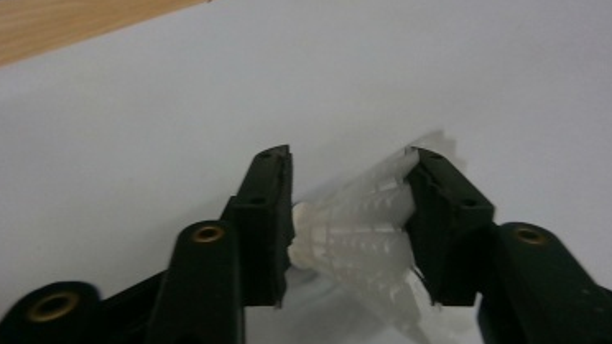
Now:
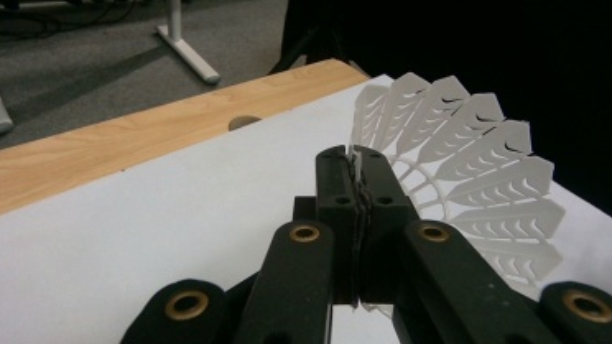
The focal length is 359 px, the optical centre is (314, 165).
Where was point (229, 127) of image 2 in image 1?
out of view
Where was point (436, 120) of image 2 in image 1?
out of view
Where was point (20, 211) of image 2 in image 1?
[88, 43]
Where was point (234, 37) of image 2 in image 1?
out of view
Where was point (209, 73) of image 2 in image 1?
out of view
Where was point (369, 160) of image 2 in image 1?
on the gripper
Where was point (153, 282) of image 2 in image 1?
[246, 143]
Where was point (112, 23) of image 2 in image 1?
out of view
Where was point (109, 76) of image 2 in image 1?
out of view
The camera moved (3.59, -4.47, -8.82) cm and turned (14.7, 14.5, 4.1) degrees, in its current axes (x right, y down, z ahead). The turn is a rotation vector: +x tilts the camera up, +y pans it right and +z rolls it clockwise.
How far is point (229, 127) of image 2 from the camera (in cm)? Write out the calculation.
Same point in image 1: out of view, so can't triangulate
Depth by eye ≈ 42.1 cm
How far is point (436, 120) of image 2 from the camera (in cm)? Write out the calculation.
Same point in image 1: out of view, so can't triangulate
Depth by eye ≈ 16.1 cm
